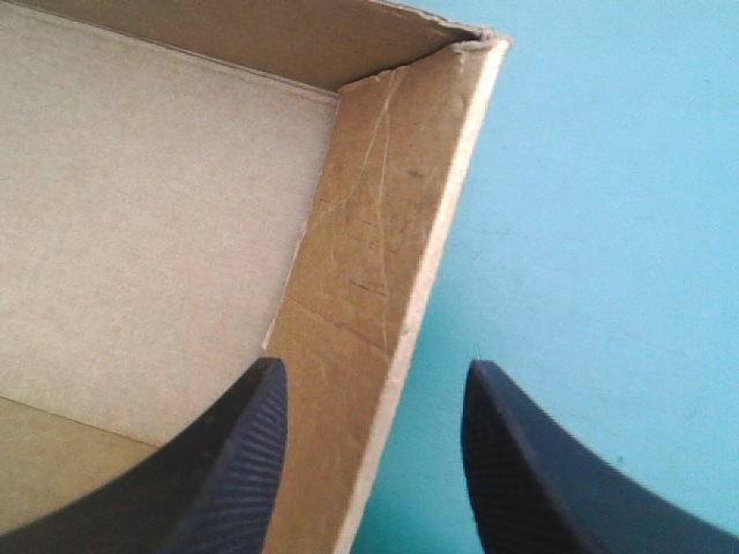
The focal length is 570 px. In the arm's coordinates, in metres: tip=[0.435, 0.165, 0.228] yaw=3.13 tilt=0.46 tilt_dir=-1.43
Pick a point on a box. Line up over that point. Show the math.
Box: pixel (232, 176)
Spot straight below the gripper: (381, 380)
Error right in the picture: about -0.073 m
Error up in the picture: about 0.075 m
Picture right, in the arm's axes = (cos(yaw), sin(yaw)) = (cos(3.13), sin(3.13)) = (-1.000, 0.012)
Picture up, in the arm's axes = (-sin(yaw), cos(yaw)) = (-0.012, -1.000)
Move = error right * picture right + error up * picture up = -0.073 * (-1.000, 0.012) + 0.075 * (-0.012, -1.000) = (0.072, -0.076) m
New position = tip + move = (0.435, 0.165) + (0.072, -0.076) = (0.507, 0.089) m
Distance to move = sqrt(0.072^2 + (-0.076)^2) = 0.105 m
Lined up to begin with (within 0.02 m)? 0.105 >= 0.02, so no
